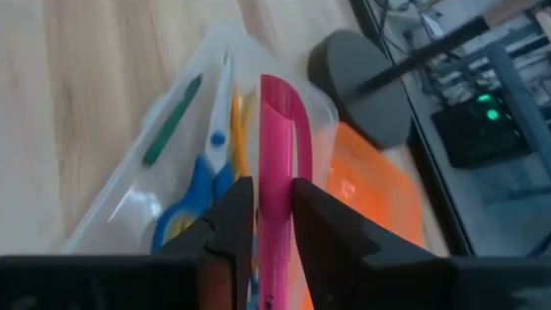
How far forward along the gripper's axis does the supply box near (223, 153) sit relative to the gripper's fingertips? Measure in cm.
10.6 centimeters.
If I wanted my jaws lined up with the supply box near (223, 153), how far would I slide sideways? Measure in cm.
2.4 centimeters left.
